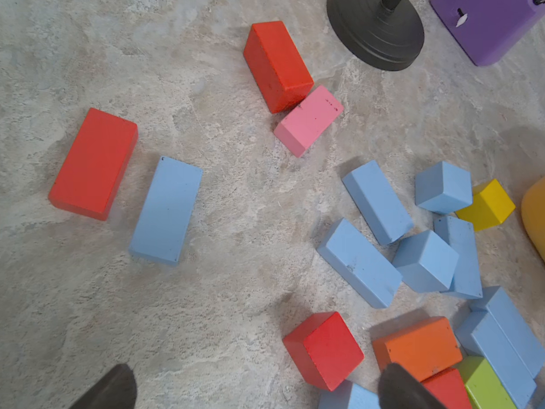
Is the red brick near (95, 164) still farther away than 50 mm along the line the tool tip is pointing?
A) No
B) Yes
B
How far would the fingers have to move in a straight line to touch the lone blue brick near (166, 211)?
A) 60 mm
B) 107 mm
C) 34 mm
B
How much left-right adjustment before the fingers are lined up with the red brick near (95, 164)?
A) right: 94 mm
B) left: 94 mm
B
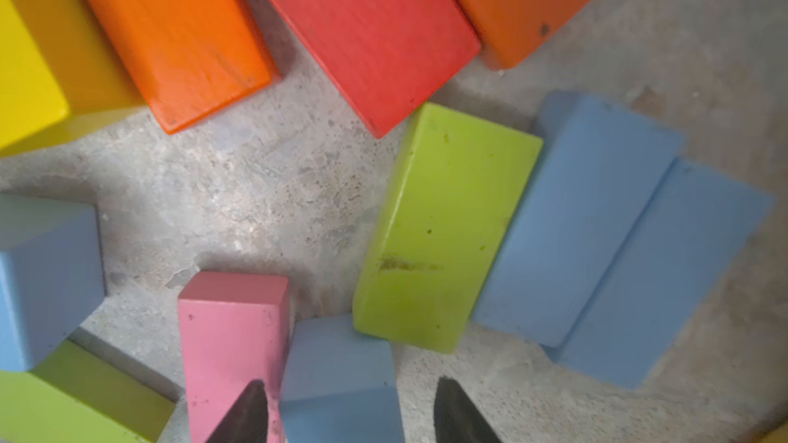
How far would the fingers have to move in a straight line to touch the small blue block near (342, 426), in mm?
9 mm
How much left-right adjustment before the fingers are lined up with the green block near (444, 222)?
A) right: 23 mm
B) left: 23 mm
A
